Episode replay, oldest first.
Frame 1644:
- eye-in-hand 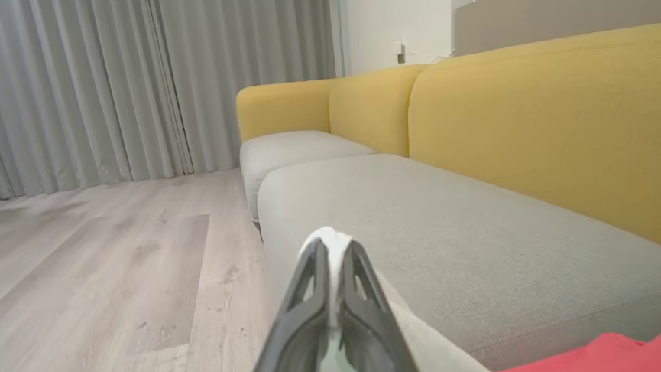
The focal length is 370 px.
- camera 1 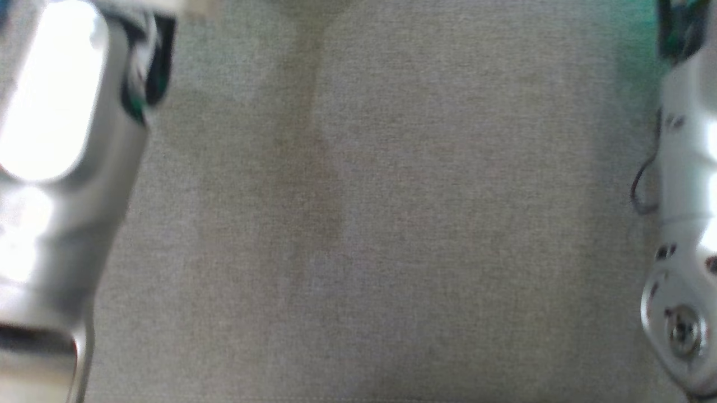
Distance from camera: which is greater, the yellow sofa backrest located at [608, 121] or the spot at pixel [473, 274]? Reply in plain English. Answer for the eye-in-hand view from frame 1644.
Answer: Out of the yellow sofa backrest located at [608, 121] and the spot at pixel [473, 274], the one further from the camera is the yellow sofa backrest located at [608, 121].
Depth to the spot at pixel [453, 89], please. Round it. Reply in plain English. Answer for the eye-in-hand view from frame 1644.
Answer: The spot at pixel [453, 89] lies at roughly 1.2 meters from the camera.
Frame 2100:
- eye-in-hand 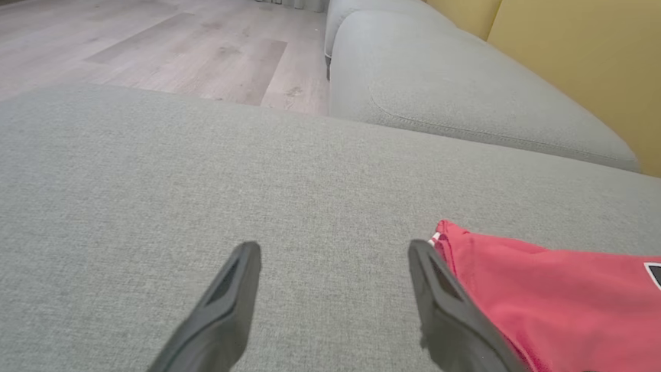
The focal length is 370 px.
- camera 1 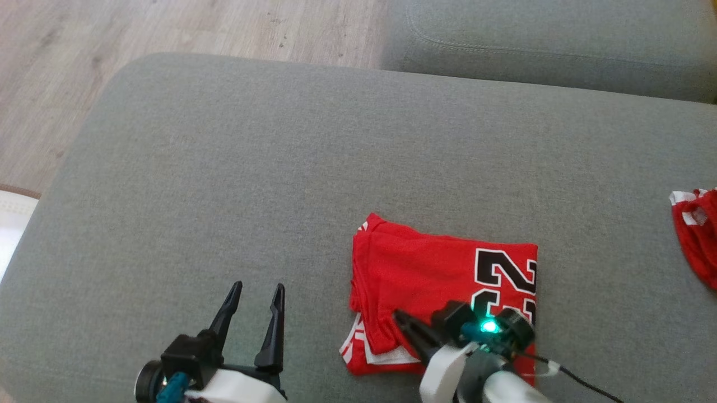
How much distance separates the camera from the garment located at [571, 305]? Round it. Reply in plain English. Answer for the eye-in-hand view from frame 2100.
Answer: The garment located at [571, 305] appears at a camera distance of 0.2 meters.
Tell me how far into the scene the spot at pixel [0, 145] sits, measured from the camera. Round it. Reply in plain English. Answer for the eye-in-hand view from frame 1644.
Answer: The spot at pixel [0, 145] sits 2.9 meters from the camera.
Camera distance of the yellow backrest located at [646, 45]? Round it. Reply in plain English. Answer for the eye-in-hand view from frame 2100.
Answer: The z-distance from the camera to the yellow backrest located at [646, 45] is 0.8 meters.
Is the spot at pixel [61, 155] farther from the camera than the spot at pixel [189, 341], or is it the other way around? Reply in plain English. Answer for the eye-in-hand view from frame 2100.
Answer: Of the spot at pixel [61, 155] and the spot at pixel [189, 341], the camera is farther from the spot at pixel [61, 155].
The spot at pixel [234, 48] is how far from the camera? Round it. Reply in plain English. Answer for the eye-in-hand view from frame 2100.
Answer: The z-distance from the camera to the spot at pixel [234, 48] is 2.0 meters.
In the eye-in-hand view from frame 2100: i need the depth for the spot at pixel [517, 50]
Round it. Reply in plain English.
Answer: From the lens, the spot at pixel [517, 50] is about 1.3 meters away.
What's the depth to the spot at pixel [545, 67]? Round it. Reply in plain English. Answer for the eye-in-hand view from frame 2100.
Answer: Judging by eye, the spot at pixel [545, 67] is 1.1 meters from the camera.
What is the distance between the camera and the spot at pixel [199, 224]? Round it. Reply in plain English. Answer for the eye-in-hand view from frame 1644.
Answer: The scene depth at the spot at pixel [199, 224] is 1.9 meters.
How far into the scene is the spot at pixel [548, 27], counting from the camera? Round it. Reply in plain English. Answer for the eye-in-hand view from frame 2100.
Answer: The estimated depth of the spot at pixel [548, 27] from the camera is 1.2 meters.
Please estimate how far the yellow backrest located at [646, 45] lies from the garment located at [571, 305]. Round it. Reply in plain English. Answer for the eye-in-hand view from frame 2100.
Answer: The distance of the yellow backrest located at [646, 45] from the garment located at [571, 305] is about 0.9 meters.
